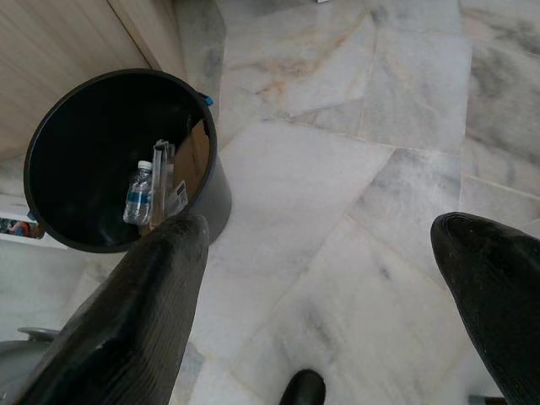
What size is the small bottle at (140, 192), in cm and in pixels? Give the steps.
Real span ≈ 13.0 cm
Edges: (134, 223), (147, 161)
Apparent span = √((147 − 134)² + (223 − 161)²) = 63 px
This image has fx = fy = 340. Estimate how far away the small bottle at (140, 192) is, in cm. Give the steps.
Distance = focal length × real span / apparent span = 340 × 13.0 / 63 = 70.2 cm
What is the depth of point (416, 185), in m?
0.71
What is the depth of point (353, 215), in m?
0.70
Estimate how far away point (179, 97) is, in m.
0.55
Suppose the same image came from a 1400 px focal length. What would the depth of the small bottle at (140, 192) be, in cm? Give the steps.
Distance = focal length × real span / apparent span = 1400 × 13.0 / 63 = 288.9 cm
